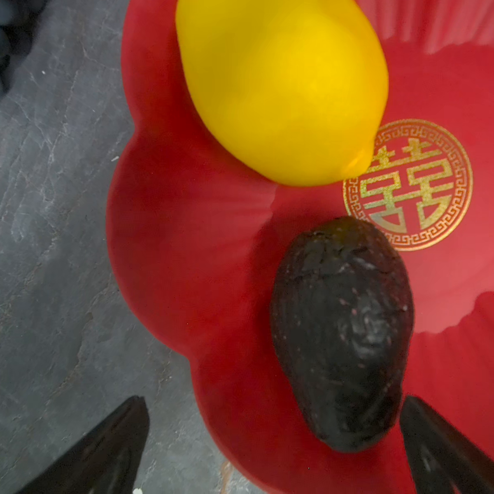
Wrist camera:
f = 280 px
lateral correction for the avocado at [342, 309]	right
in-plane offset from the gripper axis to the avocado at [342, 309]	2.2 cm right / 3.1 cm up
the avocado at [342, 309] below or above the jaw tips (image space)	above
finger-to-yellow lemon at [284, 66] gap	10.4 cm
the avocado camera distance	9.0 cm
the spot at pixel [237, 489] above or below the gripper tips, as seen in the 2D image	below
